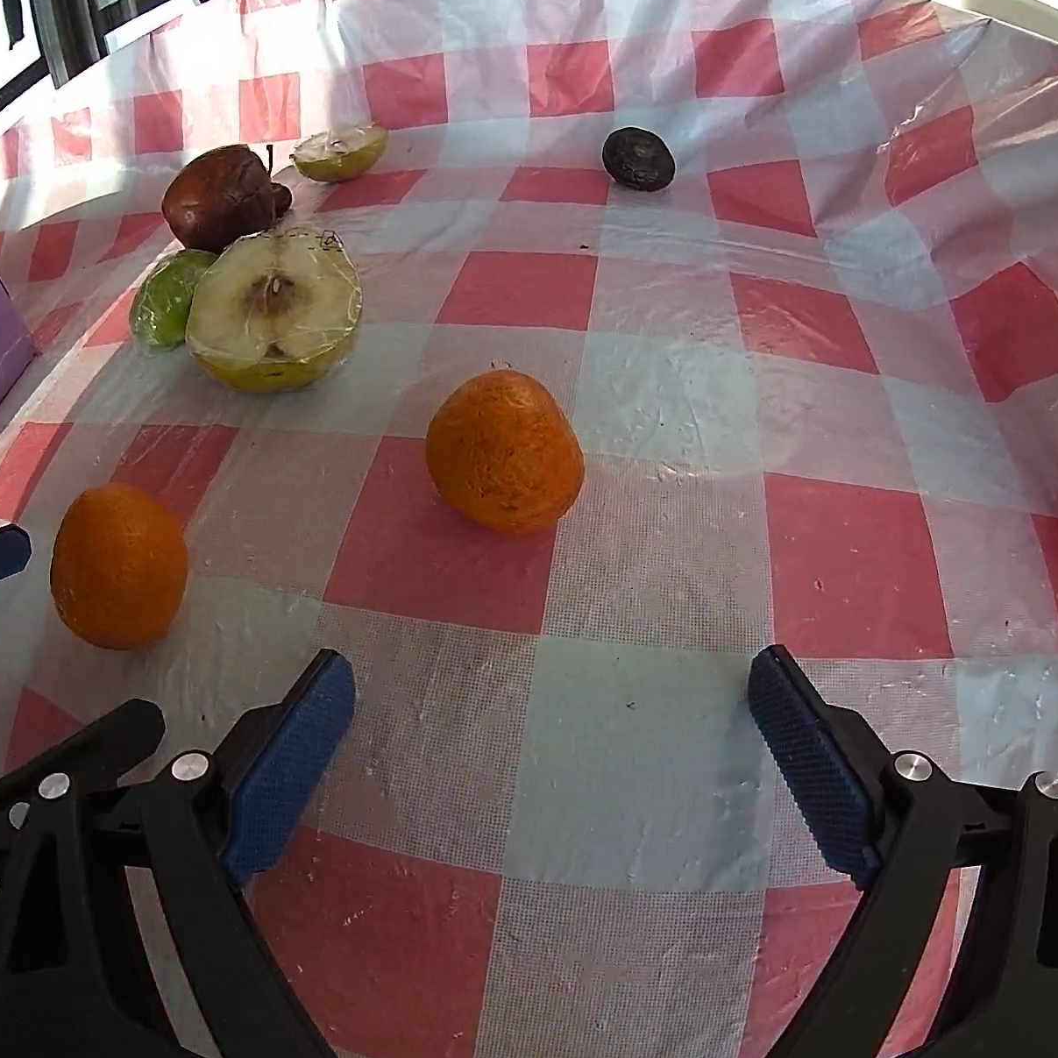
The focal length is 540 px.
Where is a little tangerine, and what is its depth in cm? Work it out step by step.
Pixel: (502, 446)
Endpoints: (459, 387), (547, 525)
Size in the image = sqrt((547 - 459)**2 + (525 - 387)**2) = 164 px
Actual size ~ 3.7 cm
Depth = focal length * actual size / size in the image = 540 * 3.7 / 164 = 12.2 cm
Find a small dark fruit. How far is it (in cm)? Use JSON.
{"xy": [638, 157], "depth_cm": 24.1}
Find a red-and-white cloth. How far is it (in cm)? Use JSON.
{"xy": [901, 390], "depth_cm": 17.2}
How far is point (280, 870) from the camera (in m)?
0.092
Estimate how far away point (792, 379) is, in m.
0.173
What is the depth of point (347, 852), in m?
0.096
